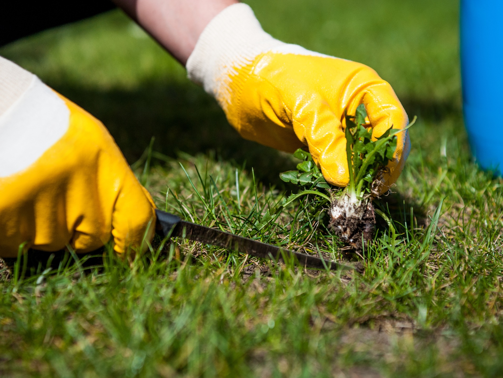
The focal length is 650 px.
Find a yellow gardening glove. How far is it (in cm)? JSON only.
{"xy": [292, 93], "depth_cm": 51.5}
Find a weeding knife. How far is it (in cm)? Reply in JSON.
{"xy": [235, 241], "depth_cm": 48.5}
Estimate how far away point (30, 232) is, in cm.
45.0
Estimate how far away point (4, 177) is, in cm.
42.7
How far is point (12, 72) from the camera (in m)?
0.45
